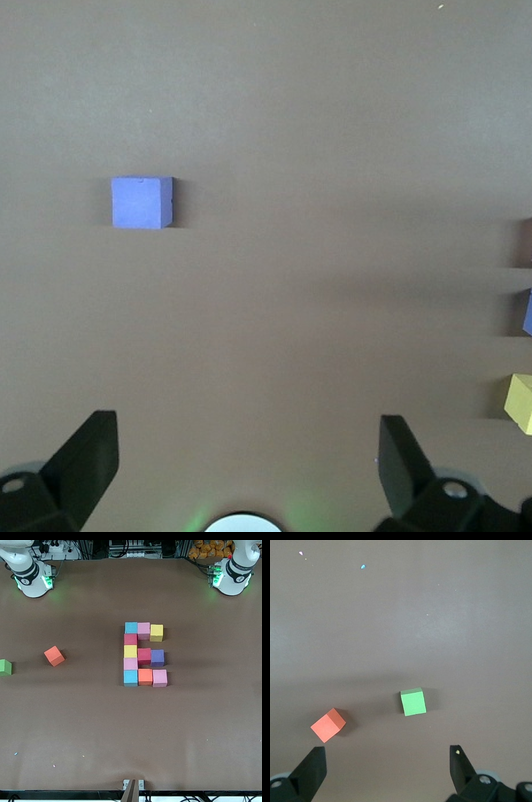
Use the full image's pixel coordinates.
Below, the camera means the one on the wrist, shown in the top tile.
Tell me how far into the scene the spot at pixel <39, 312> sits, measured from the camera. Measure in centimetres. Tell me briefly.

The depth at the spot at pixel <39, 312> is 63.3 centimeters.

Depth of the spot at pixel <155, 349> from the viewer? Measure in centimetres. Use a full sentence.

In camera coordinates, the spot at pixel <155, 349> has a depth of 64.1 centimeters.

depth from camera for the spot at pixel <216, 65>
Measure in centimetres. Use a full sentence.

Looking through the camera, the spot at pixel <216, 65> is about 54.3 centimeters away.

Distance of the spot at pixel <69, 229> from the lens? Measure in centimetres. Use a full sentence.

The z-distance from the camera to the spot at pixel <69, 229> is 60.1 centimeters.

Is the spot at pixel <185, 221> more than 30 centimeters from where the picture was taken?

yes

